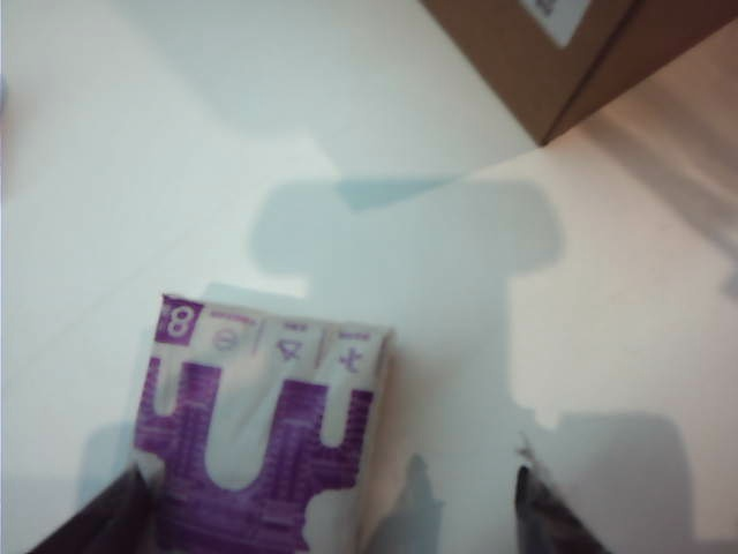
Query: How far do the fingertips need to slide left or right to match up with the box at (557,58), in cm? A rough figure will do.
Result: Probably 5 cm to the right.
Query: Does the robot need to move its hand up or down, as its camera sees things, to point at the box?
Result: Head up to aim at the box.
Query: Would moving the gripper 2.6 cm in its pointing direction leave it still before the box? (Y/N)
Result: Y.
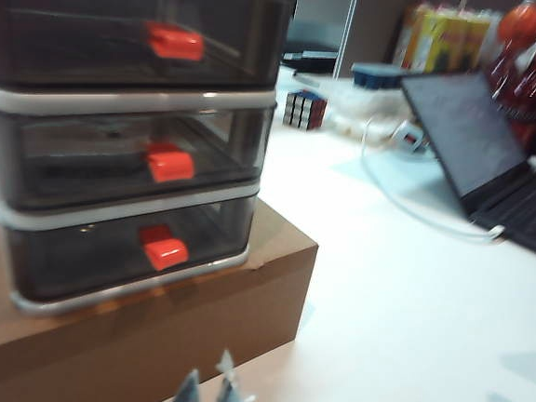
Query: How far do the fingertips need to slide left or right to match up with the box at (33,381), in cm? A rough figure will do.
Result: Probably 10 cm to the left.
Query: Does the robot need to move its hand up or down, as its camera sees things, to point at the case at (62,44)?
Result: Head up to aim at the case at (62,44).
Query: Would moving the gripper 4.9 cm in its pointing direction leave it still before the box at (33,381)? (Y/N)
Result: Y.
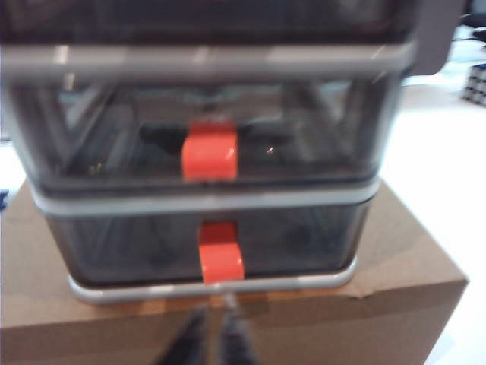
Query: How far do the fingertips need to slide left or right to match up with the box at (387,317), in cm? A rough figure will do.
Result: Probably 8 cm to the right.
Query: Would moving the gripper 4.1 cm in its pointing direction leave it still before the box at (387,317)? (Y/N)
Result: Y.
